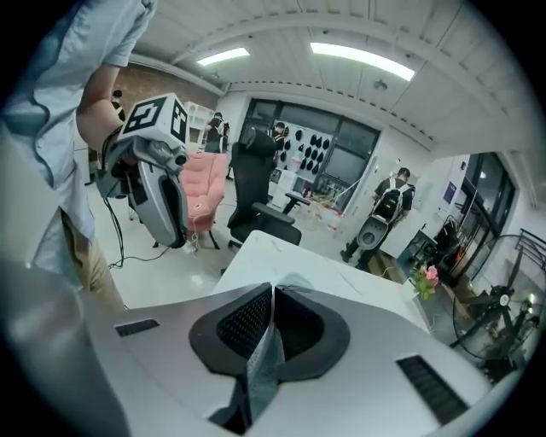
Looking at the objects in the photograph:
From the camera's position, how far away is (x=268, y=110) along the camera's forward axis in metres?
2.923

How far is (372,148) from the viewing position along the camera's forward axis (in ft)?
7.509

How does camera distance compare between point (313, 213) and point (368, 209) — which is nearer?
point (368, 209)

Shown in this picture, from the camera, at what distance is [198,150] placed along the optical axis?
1.211 m

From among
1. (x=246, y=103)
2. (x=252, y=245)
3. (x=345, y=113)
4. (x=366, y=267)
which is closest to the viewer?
(x=252, y=245)

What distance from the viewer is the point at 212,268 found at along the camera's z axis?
3.385 ft

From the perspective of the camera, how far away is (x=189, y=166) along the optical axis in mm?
1161

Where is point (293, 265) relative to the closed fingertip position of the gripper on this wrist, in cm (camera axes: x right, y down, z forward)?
(5.7, 6.2, 21.4)

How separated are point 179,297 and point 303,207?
2.578 meters

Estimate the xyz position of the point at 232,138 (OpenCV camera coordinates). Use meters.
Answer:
(-1.163, -2.340, 3.178)

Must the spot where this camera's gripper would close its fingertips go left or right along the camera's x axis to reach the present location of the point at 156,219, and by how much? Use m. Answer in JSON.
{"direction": "left", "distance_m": 0.116}

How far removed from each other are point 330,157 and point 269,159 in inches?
94.42

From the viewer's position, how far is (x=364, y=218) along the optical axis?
2.165 meters

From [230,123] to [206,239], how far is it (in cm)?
353.7

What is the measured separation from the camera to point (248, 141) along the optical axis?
0.736 m

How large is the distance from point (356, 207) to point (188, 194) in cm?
263.8

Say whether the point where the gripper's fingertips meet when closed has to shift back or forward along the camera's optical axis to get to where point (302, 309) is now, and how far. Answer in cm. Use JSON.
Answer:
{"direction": "back", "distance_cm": 3.4}

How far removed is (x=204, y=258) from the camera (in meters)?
1.082

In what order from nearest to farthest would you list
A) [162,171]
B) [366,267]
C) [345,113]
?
[162,171] < [366,267] < [345,113]

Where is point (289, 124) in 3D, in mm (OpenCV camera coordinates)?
(415, -2533, 2869)

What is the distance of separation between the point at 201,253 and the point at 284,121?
3.574 m

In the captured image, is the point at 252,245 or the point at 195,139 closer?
the point at 252,245

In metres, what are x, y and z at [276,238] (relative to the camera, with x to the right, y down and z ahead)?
(0.010, 0.054, 0.401)

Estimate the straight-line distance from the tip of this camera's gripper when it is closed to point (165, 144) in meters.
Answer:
0.196

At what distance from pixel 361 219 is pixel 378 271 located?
39.49 inches

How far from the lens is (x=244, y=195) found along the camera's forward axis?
0.864m

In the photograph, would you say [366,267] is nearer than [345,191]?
Yes
